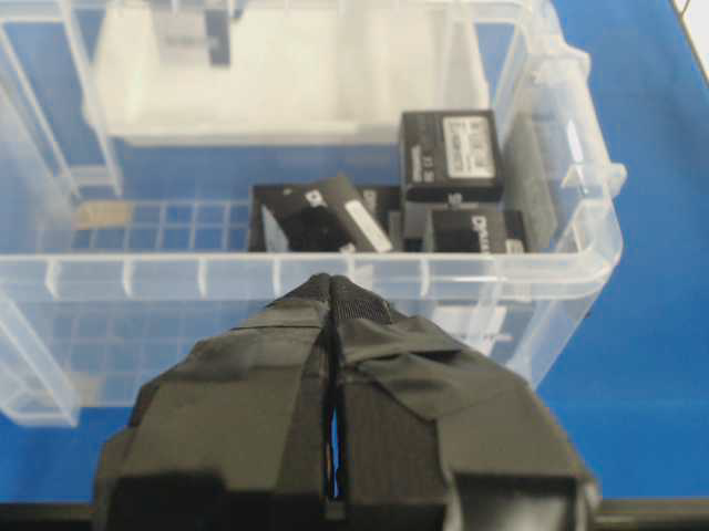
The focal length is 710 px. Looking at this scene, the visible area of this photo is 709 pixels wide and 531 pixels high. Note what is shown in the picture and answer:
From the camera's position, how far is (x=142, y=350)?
337 mm

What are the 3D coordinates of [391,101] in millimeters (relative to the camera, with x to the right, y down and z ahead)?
(31, -99, 435)

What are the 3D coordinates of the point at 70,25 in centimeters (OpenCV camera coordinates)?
(-14.4, -12.5, 37.3)

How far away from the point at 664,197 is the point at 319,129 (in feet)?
0.79

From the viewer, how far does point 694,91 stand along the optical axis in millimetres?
548

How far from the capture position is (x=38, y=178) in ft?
1.36

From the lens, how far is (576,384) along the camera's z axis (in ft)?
1.30

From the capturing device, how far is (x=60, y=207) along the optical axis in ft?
1.44

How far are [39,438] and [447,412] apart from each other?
0.35 m

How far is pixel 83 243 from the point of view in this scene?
44.4cm

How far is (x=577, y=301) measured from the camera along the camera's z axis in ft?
0.99

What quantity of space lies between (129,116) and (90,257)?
198mm

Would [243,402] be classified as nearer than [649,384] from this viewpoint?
Yes

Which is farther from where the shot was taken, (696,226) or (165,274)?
(696,226)

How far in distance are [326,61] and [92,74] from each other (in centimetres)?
13.7

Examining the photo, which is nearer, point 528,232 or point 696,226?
point 528,232

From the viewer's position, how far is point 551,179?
33.6cm

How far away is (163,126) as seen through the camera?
1.496 ft

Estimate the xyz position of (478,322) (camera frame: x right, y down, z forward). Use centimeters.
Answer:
(6.0, 2.7, 31.2)

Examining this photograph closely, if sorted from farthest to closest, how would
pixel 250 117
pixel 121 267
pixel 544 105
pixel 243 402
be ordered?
pixel 250 117 > pixel 544 105 > pixel 121 267 > pixel 243 402

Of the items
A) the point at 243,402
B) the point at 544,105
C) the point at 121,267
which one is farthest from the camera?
the point at 544,105

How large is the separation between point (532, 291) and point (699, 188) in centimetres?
27.7

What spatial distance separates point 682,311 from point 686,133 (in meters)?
0.16
